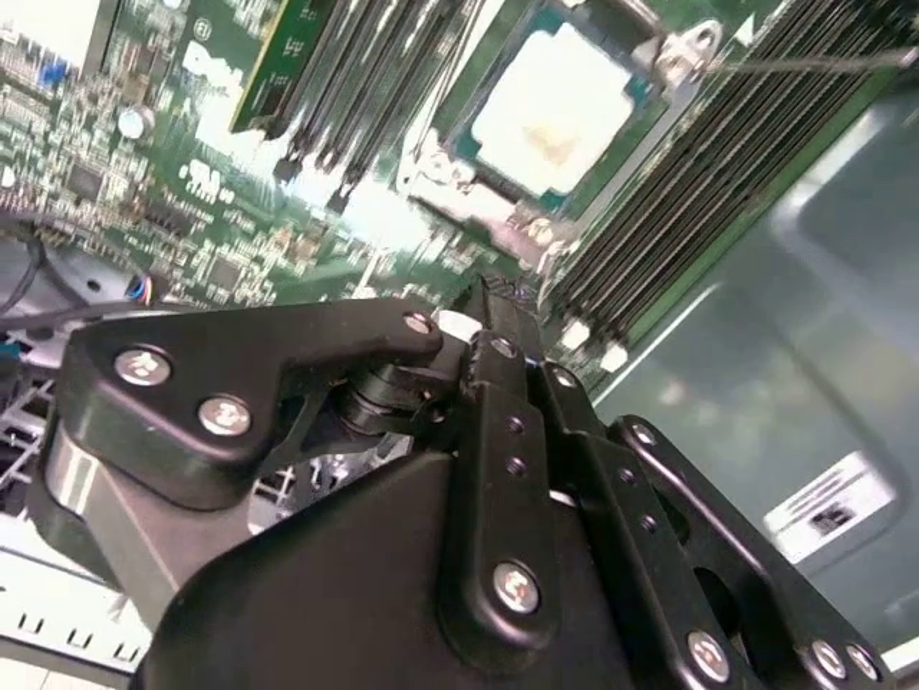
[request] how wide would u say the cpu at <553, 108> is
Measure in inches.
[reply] about 1.7 inches
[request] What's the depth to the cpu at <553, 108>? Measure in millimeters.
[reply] about 189 millimeters
